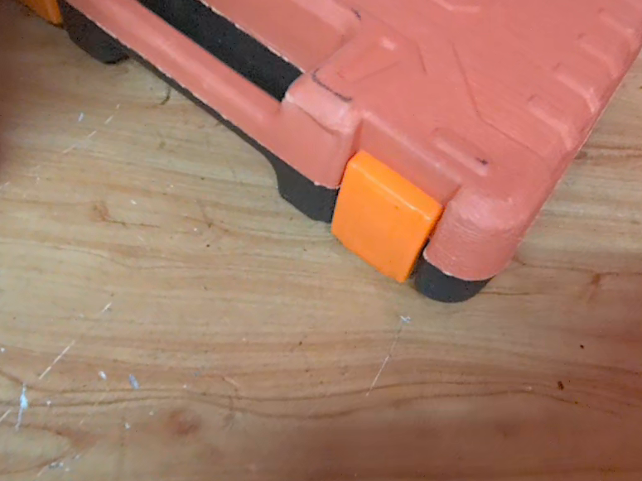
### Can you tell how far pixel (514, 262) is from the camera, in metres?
0.227 metres

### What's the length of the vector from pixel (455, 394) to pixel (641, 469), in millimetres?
70 millimetres

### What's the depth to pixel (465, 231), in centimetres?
17.4 centimetres

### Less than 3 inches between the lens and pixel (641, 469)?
No

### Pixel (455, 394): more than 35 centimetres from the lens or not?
No

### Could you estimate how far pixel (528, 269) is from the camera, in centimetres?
22.6 centimetres

